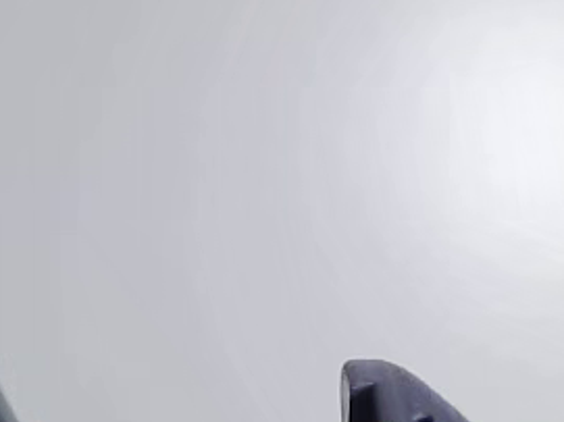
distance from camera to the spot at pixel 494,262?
0.285 metres
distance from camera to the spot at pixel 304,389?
0.284 metres
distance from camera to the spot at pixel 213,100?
0.284 metres
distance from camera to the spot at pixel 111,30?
0.284 metres
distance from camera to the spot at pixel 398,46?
0.285 metres
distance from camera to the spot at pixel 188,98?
0.284 metres
